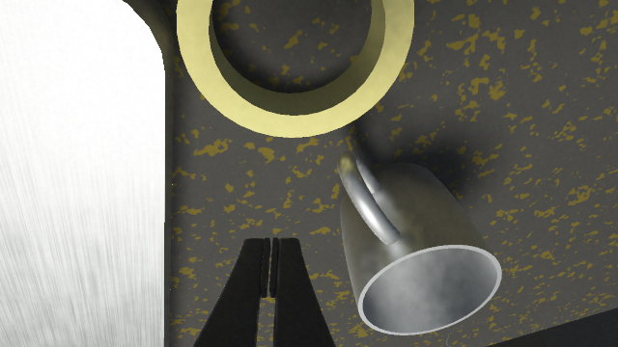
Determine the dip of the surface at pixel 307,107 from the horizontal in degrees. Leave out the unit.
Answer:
90
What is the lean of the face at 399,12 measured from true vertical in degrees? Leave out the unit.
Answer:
90
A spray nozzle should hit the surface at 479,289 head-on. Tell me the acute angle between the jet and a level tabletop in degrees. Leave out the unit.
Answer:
0
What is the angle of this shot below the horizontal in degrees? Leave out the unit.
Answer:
51
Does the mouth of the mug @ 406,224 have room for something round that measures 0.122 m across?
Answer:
no
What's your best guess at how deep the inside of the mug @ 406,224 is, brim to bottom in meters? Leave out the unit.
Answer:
0.070
